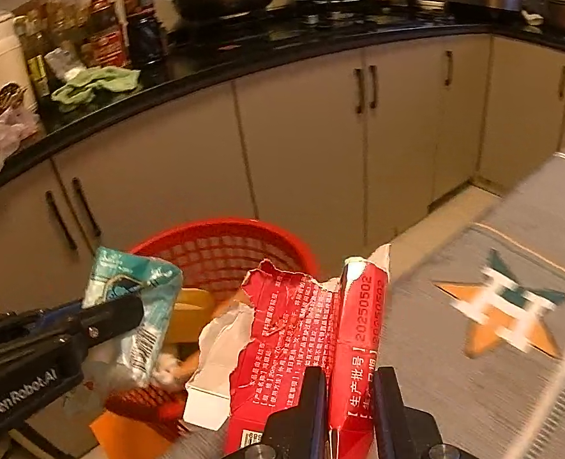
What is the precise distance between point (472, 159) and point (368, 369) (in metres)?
1.71

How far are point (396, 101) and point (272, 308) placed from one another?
1.10m

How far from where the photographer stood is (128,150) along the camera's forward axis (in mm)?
700

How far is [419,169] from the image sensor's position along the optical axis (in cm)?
134.8

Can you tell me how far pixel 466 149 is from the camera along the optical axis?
1.50m

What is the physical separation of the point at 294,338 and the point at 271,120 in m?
0.79

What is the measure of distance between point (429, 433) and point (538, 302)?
224 millimetres

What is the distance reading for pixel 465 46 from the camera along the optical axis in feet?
3.93

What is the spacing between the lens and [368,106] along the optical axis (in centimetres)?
104.8

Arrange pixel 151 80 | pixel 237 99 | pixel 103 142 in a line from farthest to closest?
pixel 237 99 → pixel 151 80 → pixel 103 142

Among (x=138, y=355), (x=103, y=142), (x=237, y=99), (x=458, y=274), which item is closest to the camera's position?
(x=138, y=355)

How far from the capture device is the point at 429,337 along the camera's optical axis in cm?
23.3

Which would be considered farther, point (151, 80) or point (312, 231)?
point (312, 231)

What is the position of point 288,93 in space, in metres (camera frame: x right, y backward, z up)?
(0.006, -0.873, 0.316)

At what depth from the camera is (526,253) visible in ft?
0.93

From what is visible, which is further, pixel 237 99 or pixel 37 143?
pixel 237 99

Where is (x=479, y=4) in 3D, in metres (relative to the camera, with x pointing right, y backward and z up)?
(0.729, -1.229, 0.929)

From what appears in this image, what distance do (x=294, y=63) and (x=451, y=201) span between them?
1069 millimetres

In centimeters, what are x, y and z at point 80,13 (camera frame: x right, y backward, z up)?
(-56.2, -83.7, 59.0)

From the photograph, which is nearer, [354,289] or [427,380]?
[354,289]

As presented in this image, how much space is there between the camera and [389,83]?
105.7 centimetres

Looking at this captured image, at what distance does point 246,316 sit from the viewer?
15.7cm

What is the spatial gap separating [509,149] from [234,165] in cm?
122.0
